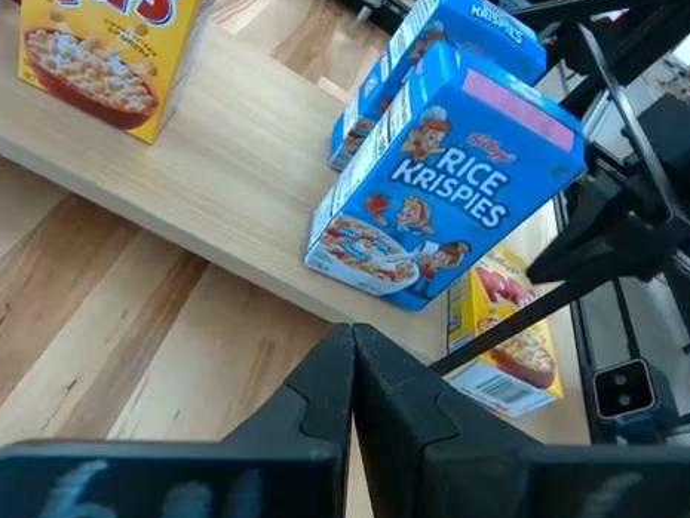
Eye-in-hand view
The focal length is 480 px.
checking depth order, the spot at (230, 39) or the shelf seen at (57, 156) nearer the camera?
The shelf seen at (57, 156).
Need depth of the spot at (451, 226) from the camera. Give it in inches. A rough figure will do.
About 10 inches.
How far is the spot at (551, 260) from where the picture was taken? Give it in inches. A rough figure will do.
About 14 inches.
For this photo, is the spot at (46, 429) or the spot at (40, 112) closer to the camera?
The spot at (46, 429).
